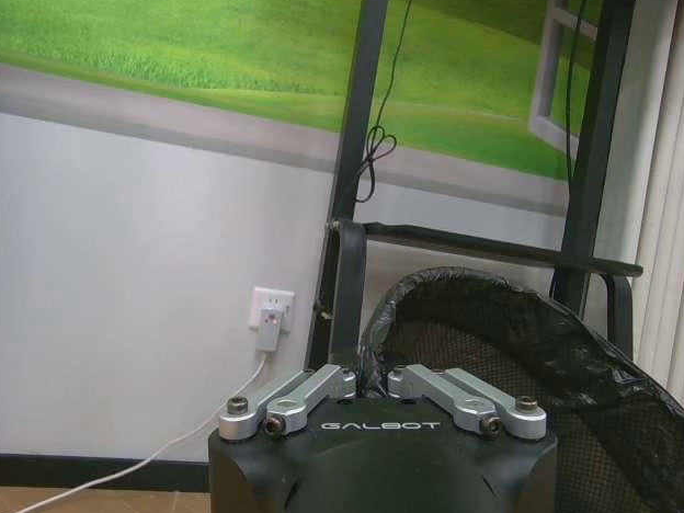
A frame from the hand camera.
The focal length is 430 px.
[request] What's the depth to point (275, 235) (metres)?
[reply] 0.889
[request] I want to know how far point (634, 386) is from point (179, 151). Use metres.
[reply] 0.819
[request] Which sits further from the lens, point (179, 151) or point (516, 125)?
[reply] point (516, 125)
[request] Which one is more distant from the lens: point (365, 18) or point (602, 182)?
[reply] point (602, 182)
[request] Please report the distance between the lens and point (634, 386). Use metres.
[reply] 0.249
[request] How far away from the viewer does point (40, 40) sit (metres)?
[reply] 0.785
